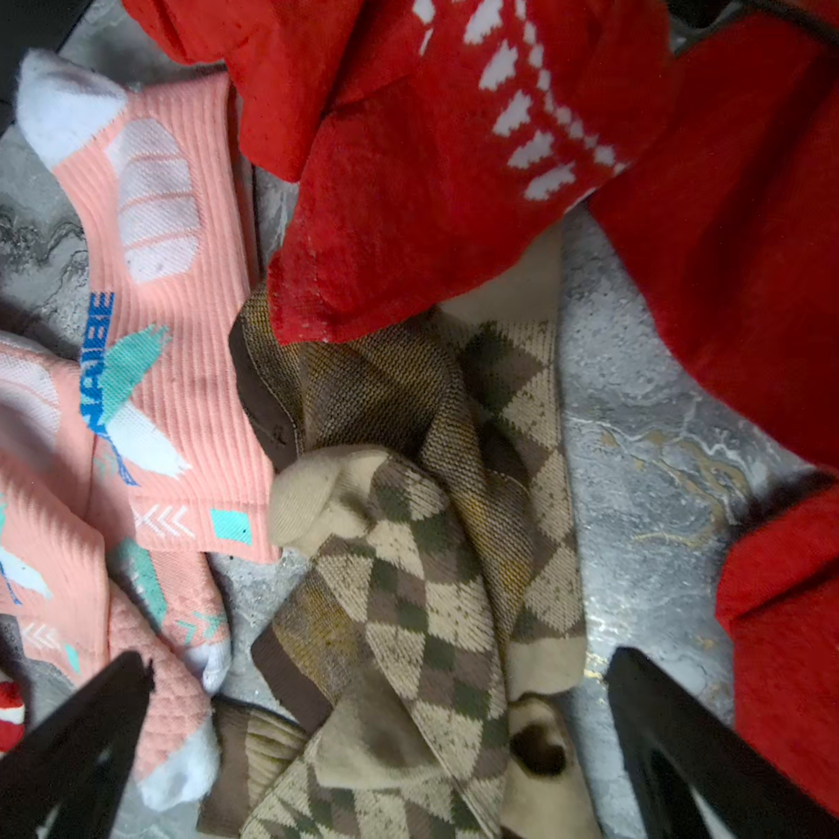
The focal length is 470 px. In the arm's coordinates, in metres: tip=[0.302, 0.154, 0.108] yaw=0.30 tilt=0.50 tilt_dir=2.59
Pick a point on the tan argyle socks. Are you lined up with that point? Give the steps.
Tan argyle socks: at (409, 581)
Going straight down, the gripper lands at: (450, 567)
Gap right in the picture ≈ -0.017 m
Gap up in the picture ≈ -0.012 m
Picture right, in the arm's axes = (cos(yaw), sin(yaw)) = (cos(0.30), sin(0.30)) = (0.955, 0.296)
Picture up, in the arm's axes = (-sin(yaw), cos(yaw)) = (-0.296, 0.955)
Move = gap right · picture right + gap up · picture up = -0.017 · (0.955, 0.296) + (-0.012) · (-0.296, 0.955) = (-0.013, -0.016) m
Target = tip + move = (0.302, 0.154) + (-0.013, -0.016) = (0.289, 0.138) m
Distance to move = √((-0.013)² + (-0.016)²) = 0.021 m
Lined up (within 0.02 m)? 0.021 ≥ 0.02, so no
